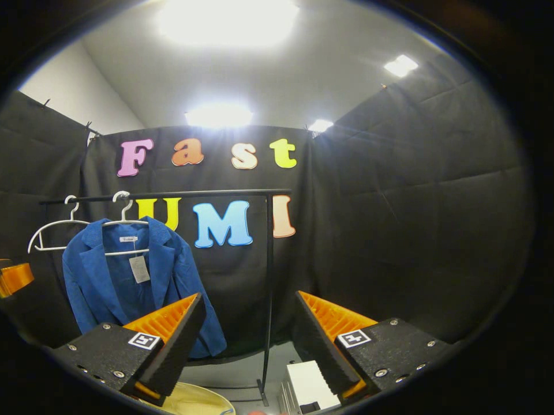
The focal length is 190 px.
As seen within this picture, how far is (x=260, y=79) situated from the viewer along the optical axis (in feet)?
5.991

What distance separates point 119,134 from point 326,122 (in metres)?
3.109

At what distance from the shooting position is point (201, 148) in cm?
112.7

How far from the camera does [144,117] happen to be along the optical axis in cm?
210.6

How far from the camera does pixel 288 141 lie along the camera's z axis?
1.327 m

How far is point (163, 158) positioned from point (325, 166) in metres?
1.091

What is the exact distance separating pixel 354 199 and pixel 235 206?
68.4cm

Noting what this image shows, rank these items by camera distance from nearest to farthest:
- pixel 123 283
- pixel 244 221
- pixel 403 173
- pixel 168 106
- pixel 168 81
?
pixel 123 283 < pixel 403 173 < pixel 244 221 < pixel 168 81 < pixel 168 106

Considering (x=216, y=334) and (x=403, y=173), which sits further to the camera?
(x=403, y=173)

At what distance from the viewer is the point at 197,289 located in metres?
0.466

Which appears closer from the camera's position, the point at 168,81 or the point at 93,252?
the point at 93,252

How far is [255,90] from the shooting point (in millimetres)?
2046

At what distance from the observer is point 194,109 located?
2285 millimetres

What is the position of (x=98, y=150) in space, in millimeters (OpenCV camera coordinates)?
(-1304, -519, 830)

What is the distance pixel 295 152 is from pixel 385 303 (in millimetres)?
1223

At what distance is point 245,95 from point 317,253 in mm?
2450

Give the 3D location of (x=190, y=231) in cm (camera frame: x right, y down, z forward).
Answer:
(-50.2, 15.8, 98.7)

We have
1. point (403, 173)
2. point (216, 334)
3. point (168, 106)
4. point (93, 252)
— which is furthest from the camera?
point (168, 106)

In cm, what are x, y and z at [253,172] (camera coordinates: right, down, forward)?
(-15.3, -26.0, 119.0)

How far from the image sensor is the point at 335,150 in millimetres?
1109

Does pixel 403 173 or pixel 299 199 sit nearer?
pixel 403 173

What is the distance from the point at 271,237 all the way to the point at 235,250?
1.987 ft

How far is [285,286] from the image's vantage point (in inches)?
42.98
